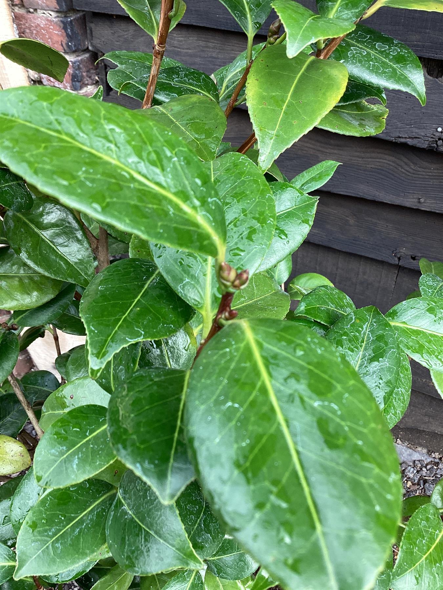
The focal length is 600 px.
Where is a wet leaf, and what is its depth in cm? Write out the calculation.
Position in the image: (146, 532)
Edges: (118, 491), (174, 569)
Span in the image = sqrt((174 - 118)**2 + (569 - 491)**2) = 96 px
Real span ~ 6.3 cm
Depth = focal length * real span / span in the image = 600 * 6.3 / 96 = 39.4 cm
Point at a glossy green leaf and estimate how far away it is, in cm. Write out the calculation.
Position in the image: (160, 432)
Edges: (141, 370), (166, 503)
Span in the image = sqrt((166 - 141)**2 + (503 - 370)**2) = 135 px
Real span ~ 7.4 cm
Depth = focal length * real span / span in the image = 600 * 7.4 / 135 = 32.9 cm
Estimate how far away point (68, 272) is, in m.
0.514
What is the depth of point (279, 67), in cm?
42.1
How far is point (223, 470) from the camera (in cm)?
29.3
